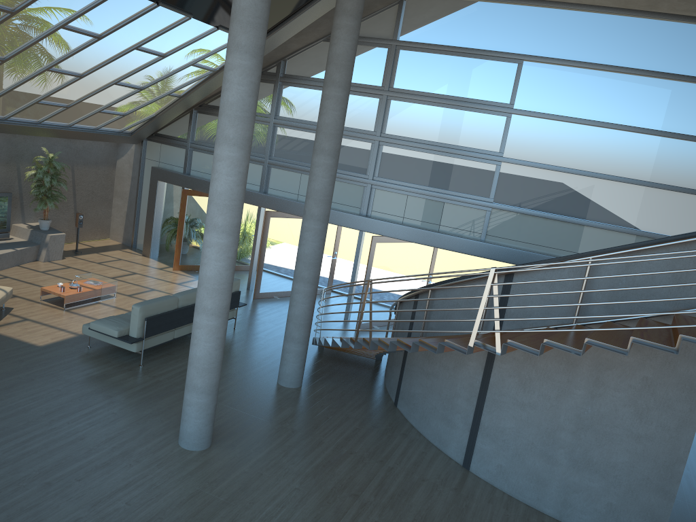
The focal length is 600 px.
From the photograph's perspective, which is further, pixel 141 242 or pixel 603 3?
pixel 141 242

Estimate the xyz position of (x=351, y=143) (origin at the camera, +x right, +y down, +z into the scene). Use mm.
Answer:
(63, -2420, 12439)

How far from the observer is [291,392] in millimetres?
8856

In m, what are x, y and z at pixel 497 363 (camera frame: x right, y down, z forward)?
(1.78, 1.22, 7.17)

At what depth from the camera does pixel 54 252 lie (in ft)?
44.3

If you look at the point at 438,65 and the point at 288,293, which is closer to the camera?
the point at 438,65

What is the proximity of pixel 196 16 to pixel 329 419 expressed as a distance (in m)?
6.69

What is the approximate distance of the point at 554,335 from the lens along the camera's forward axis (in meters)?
5.69

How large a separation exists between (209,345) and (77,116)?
8280mm

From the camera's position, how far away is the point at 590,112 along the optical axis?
1085 centimetres

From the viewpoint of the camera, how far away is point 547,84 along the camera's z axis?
10977mm

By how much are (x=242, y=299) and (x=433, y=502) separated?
7.40m

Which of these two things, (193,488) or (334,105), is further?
(334,105)

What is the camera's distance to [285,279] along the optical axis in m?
13.7

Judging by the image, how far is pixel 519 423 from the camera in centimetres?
697

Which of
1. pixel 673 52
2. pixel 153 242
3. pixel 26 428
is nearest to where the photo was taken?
pixel 26 428

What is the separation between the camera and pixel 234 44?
6032 millimetres

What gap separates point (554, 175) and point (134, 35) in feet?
25.3

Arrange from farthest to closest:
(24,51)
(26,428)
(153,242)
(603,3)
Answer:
(153,242)
(603,3)
(24,51)
(26,428)

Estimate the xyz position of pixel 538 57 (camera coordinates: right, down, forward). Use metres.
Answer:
(3.45, -3.68, 10.91)

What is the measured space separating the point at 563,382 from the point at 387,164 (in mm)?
6645

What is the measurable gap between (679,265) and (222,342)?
481cm

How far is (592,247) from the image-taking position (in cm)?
1118
